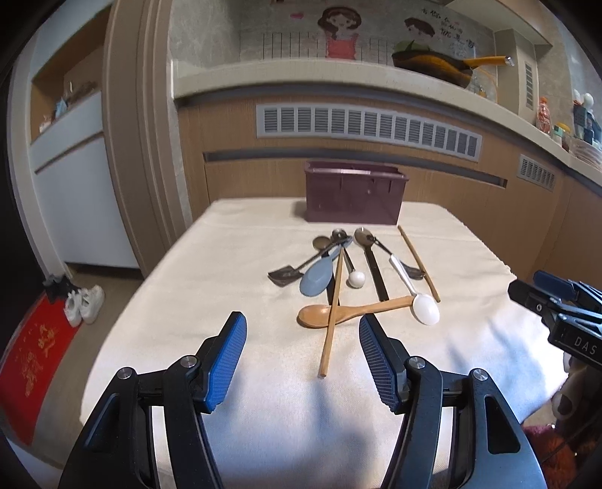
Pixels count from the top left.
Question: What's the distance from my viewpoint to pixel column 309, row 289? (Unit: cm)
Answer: 27.1 cm

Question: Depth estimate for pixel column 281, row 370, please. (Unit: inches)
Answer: 7.3 in

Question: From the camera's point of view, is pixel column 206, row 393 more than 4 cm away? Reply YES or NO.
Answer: YES

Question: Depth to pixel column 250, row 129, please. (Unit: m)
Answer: 0.461 m

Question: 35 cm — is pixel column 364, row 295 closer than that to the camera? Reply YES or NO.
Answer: YES

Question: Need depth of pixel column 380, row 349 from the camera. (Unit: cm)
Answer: 8.5 cm

